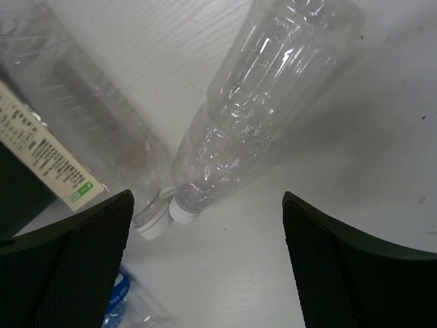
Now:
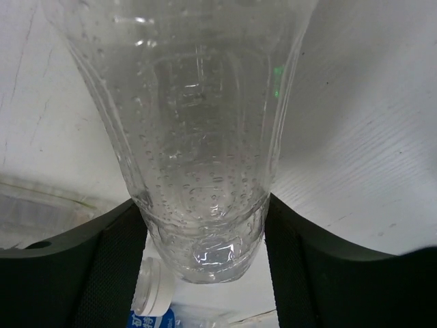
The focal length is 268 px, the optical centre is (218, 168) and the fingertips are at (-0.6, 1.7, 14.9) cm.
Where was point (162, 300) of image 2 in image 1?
[155, 228]
